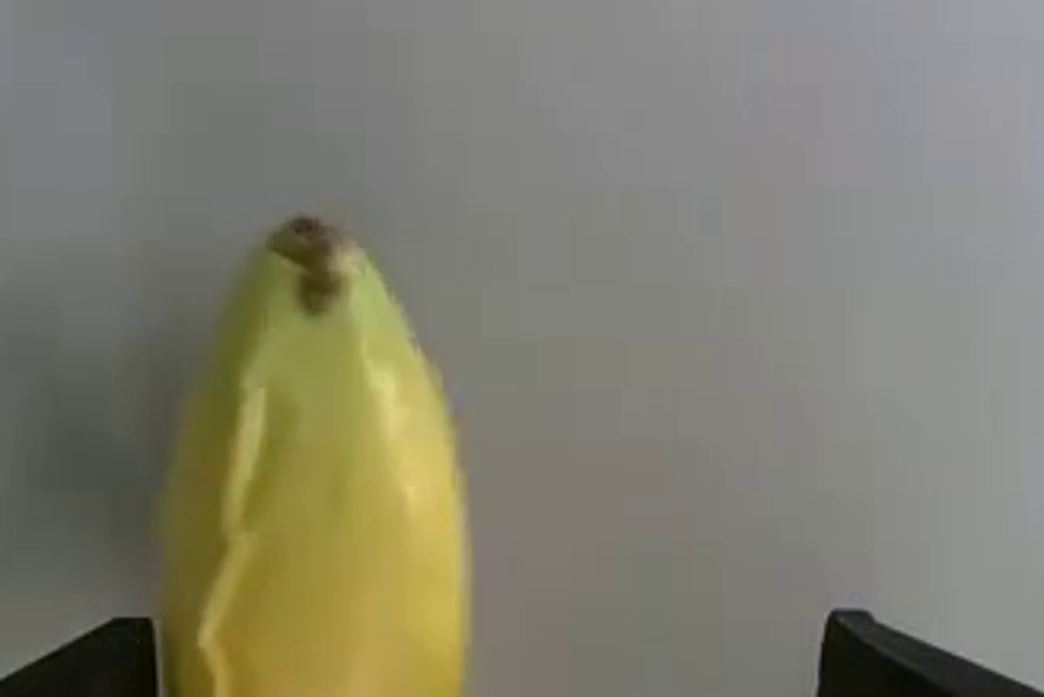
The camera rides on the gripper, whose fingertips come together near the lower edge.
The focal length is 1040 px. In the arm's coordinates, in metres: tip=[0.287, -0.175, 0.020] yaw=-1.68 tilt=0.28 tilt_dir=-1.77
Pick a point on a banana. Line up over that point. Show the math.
Banana: pixel (307, 663)
Where the gripper would land: (438, 566)
Error right in the image: about -0.022 m
Error up in the image: about 0.008 m (measured in the arm's xy plane; from this camera angle, the point appears below the landing spot)
Image right, in the arm's axes = (cos(yaw), sin(yaw)) = (cos(-1.68), sin(-1.68)) = (-0.109, -0.994)
Image up, in the arm's axes = (-sin(yaw), cos(yaw)) = (0.994, -0.109)
Move = error right * image right + error up * image up = -0.022 * (-0.109, -0.994) + 0.008 * (0.994, -0.109) = (0.010, 0.021) m
Goal = tip + move = (0.287, -0.175) + (0.010, 0.021) = (0.297, -0.154) m
Distance to move = sqrt(0.010^2 + 0.021^2) = 0.023 m
Already lined up (within 0.02 m)? 0.023 >= 0.02, so no
